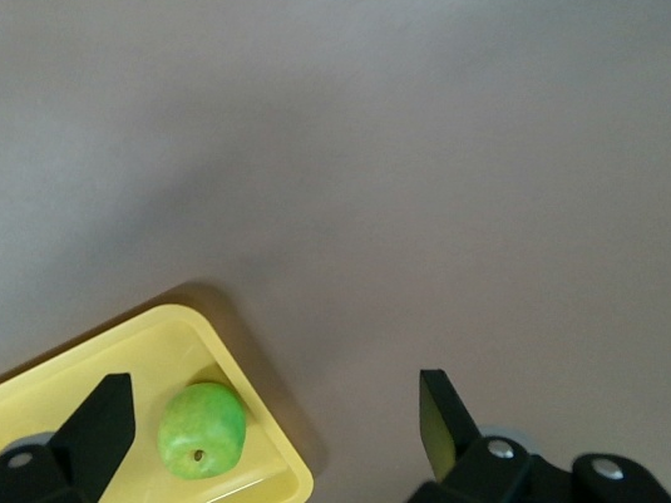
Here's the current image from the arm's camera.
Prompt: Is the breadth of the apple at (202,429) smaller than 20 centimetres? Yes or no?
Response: Yes

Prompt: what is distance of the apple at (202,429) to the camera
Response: 41.5 centimetres

